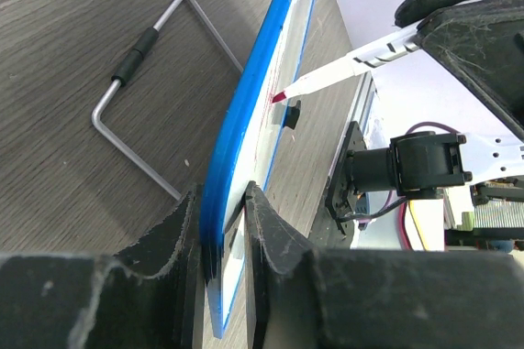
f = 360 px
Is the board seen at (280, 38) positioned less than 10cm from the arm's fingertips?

yes

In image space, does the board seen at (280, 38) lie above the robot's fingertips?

yes

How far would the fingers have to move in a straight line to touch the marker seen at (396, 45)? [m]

0.089

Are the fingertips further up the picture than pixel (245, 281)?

yes

